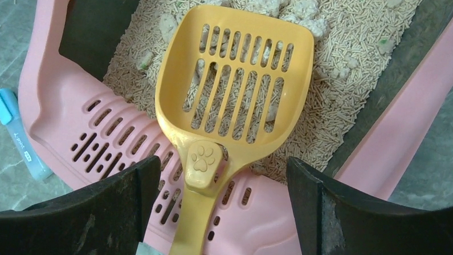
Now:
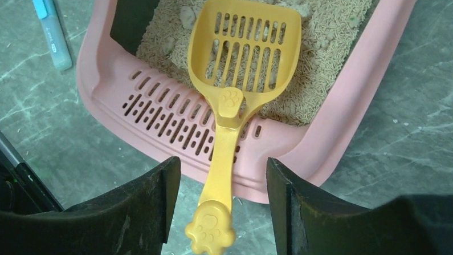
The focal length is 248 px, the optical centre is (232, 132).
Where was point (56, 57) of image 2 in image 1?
[32, 166]
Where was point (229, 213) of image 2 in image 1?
out of view
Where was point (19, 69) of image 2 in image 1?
out of view
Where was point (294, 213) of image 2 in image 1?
on the gripper
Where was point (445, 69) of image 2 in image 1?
out of view
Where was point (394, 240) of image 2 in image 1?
on the gripper
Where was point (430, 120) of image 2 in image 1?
out of view
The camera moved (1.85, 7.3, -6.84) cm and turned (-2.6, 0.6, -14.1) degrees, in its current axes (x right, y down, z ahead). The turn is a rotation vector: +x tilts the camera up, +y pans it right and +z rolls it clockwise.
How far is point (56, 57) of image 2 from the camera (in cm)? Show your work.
In image 1: (32, 166)
Lens distortion: small
With the camera's turn undone = (32, 166) rotated by (2.6, -0.6, 14.1) degrees = (27, 105)
Disparity in y = 105 - 57 = 48 px
Pixels from centre = 105 - 132 = -27 px
Depth = (focal length * move down - pixels from centre * move ahead) / disparity = (248 * 7.3 - (-27) * (-6.84)) / 48 = (1810.4 - 184.68) / 48 = 1625.72 / 48 = 33.9 cm
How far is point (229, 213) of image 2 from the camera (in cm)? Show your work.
In image 1: out of view, so can't triangulate
Estimated depth: about 18.8 cm
